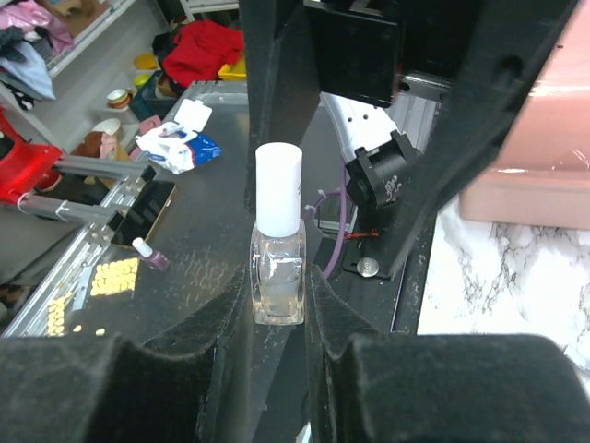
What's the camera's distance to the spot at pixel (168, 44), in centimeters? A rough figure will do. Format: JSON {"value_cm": 206}
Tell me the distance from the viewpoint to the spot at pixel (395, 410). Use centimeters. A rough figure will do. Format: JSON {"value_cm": 3}
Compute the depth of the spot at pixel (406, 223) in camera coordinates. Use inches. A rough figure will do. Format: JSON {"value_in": 5}
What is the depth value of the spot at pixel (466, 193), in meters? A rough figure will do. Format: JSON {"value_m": 0.45}
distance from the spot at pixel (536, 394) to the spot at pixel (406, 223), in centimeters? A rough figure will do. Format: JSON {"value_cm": 10}
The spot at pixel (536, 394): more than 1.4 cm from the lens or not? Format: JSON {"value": true}
